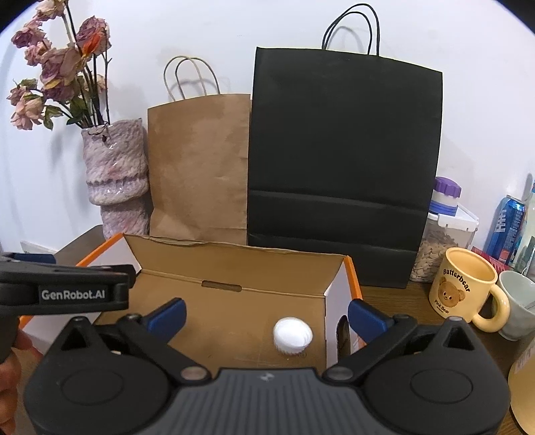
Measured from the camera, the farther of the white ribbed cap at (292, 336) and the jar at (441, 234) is the jar.
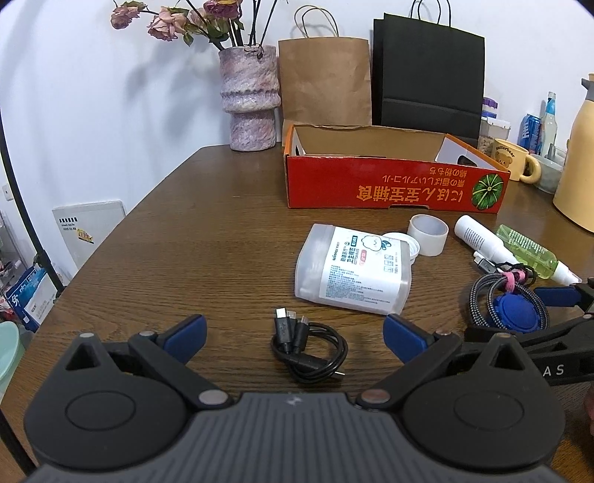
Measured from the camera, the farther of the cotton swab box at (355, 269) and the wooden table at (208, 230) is the wooden table.
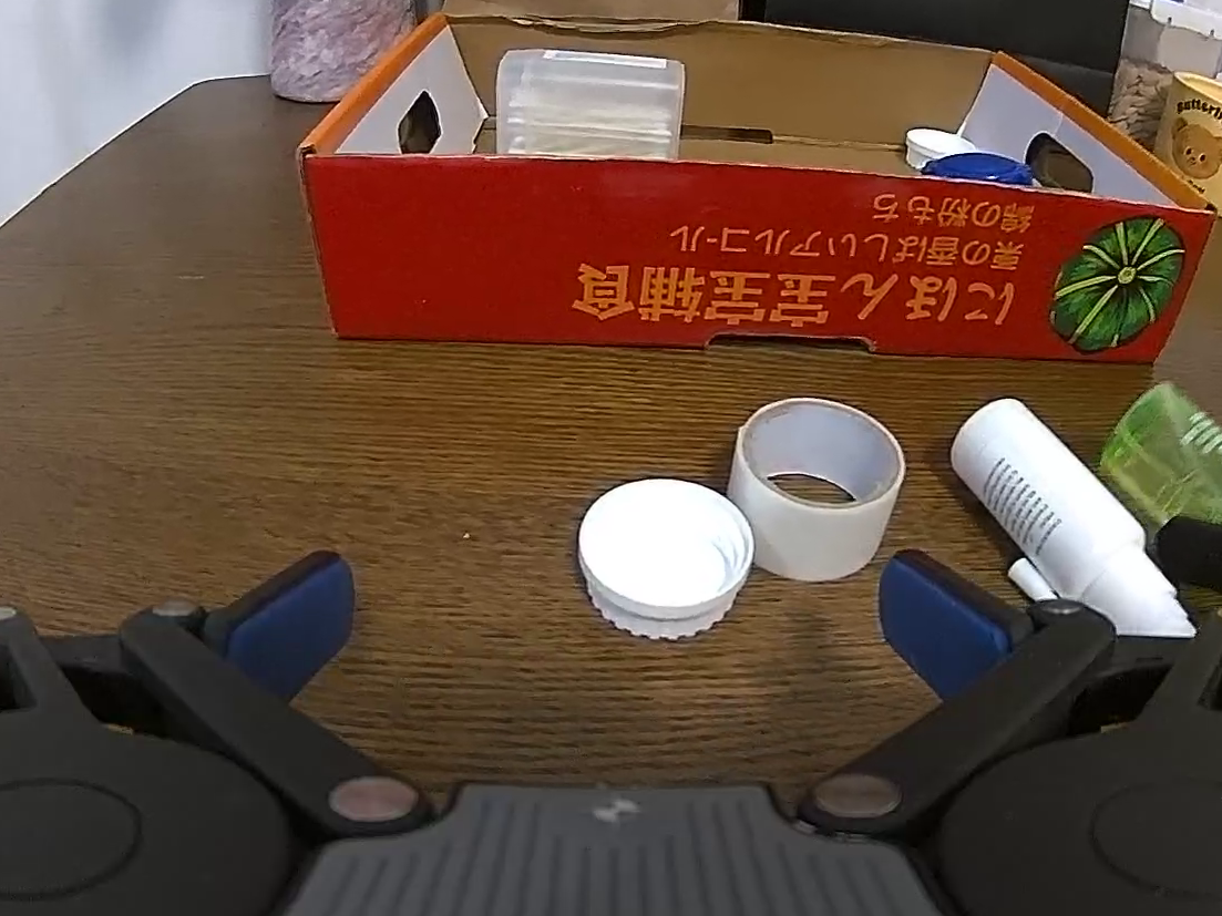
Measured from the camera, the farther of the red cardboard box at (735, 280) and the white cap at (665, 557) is the red cardboard box.
